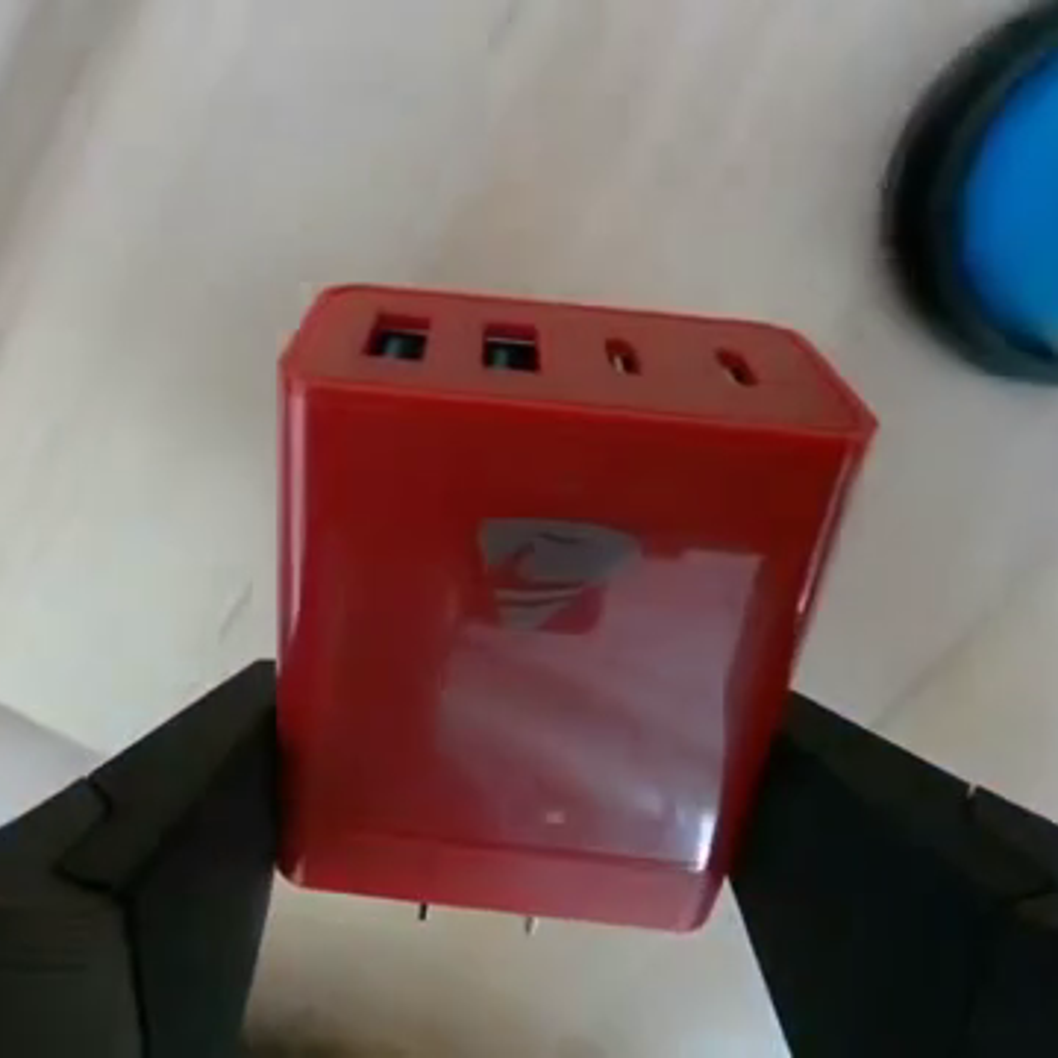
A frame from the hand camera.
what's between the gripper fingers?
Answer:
a charger with USB ports
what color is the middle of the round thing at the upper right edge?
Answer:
blue
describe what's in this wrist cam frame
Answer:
A red charger with four USB ports and a grey logo is held between two black gripper fingers above a pale surface, with part of a round blue and black object at the upper right.
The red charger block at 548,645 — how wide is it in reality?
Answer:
Somewhere near 4.2 centimeters.
